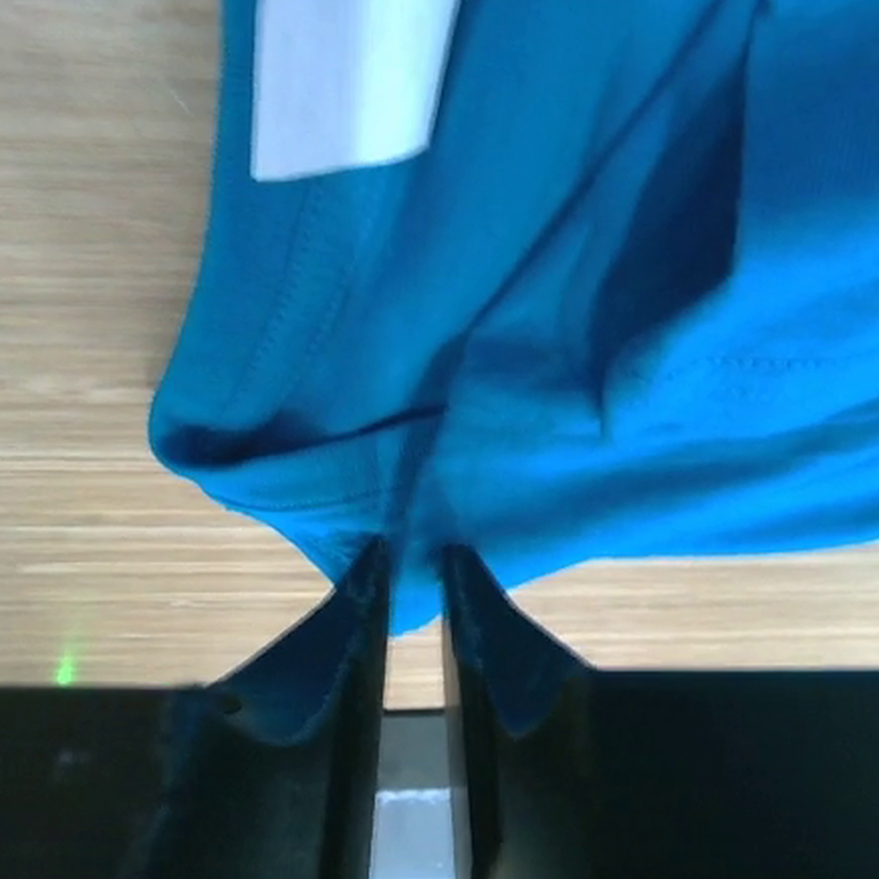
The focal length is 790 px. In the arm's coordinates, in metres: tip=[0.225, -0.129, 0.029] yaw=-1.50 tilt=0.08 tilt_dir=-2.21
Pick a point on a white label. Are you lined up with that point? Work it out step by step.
White label: pixel (345, 63)
Going straight down, the gripper lands at: (417, 530)
Gap right in the picture ≈ -0.008 m
Gap up in the picture ≈ 0.090 m
Picture right, in the arm's axes = (cos(yaw), sin(yaw)) = (cos(-1.50), sin(-1.50)) = (0.071, -0.997)
Picture up, in the arm's axes = (-sin(yaw), cos(yaw)) = (0.997, 0.071)
Move = gap right × picture right + gap up × picture up = -0.008 × (0.071, -0.997) + 0.090 × (0.997, 0.071) = (0.089, 0.014) m
Goal = tip + move = (0.225, -0.129) + (0.089, 0.014) = (0.314, -0.115) m
Length of the move = √(0.089² + 0.014²) = 0.090 m
Lined up (within 0.02 m)? 0.090 ≥ 0.02, so no
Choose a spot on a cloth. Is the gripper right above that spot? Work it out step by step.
Cloth: pixel (597, 275)
Going straight down, the gripper lands at: (417, 530)
Gap right in the picture ≈ 0.027 m
Gap up in the picture ≈ 0.055 m
Picture right, in the arm's axes = (cos(yaw), sin(yaw)) = (cos(-1.50), sin(-1.50)) = (0.071, -0.997)
Picture up, in the arm's axes = (-sin(yaw), cos(yaw)) = (0.997, 0.071)
Move = gap right × picture right + gap up × picture up = 0.027 × (0.071, -0.997) + 0.055 × (0.997, 0.071) = (0.057, -0.023) m
Goal = tip + move = (0.225, -0.129) + (0.057, -0.023) = (0.282, -0.152) m
Length of the move = √(0.057² + (-0.023)²) = 0.061 m
Lined up (within 0.02 m)? 0.061 ≥ 0.02, so no
